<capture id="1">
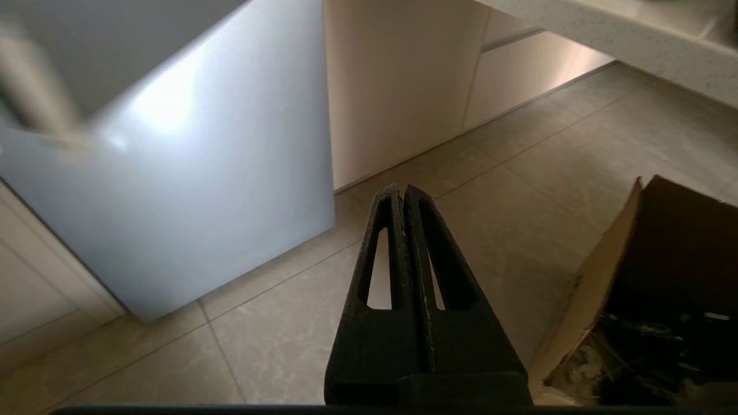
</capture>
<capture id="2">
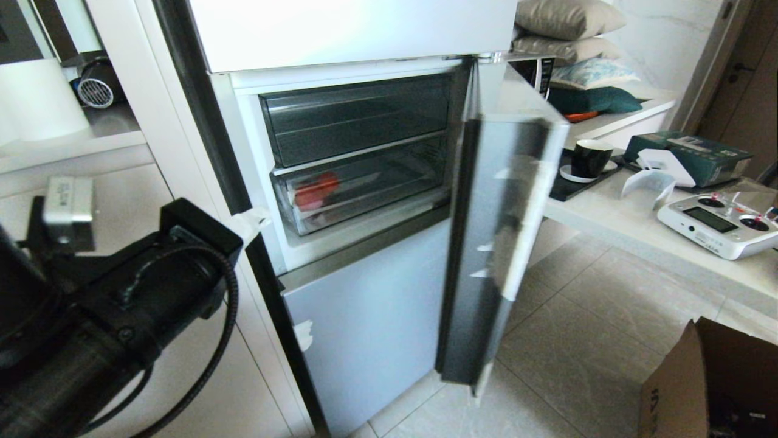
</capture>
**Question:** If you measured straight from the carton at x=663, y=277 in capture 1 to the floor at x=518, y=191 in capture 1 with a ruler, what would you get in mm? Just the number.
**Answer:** 506

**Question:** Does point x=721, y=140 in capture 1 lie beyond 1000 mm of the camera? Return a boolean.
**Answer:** True

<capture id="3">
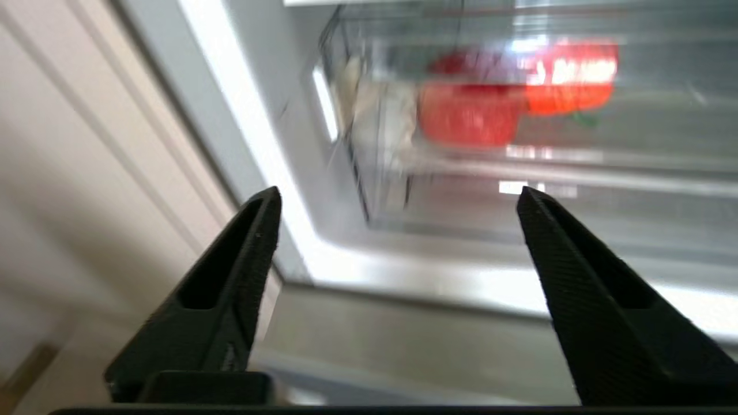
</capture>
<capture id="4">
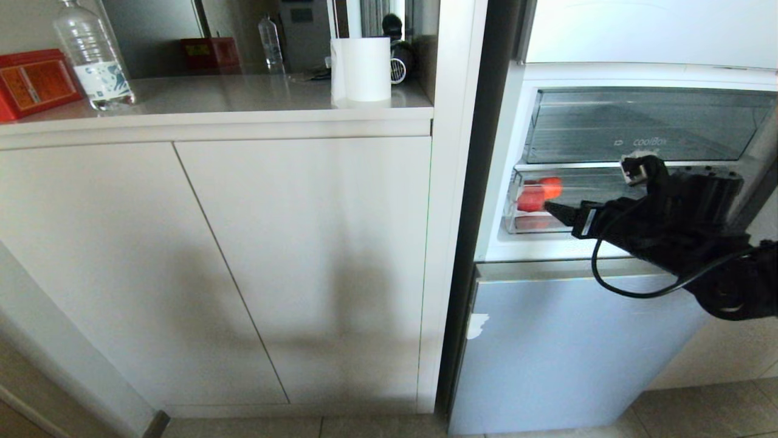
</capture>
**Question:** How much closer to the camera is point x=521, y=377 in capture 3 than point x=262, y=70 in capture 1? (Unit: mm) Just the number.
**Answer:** 489

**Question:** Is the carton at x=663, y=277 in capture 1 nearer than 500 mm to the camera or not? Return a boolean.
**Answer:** False

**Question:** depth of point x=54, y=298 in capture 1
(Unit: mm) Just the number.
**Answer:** 849

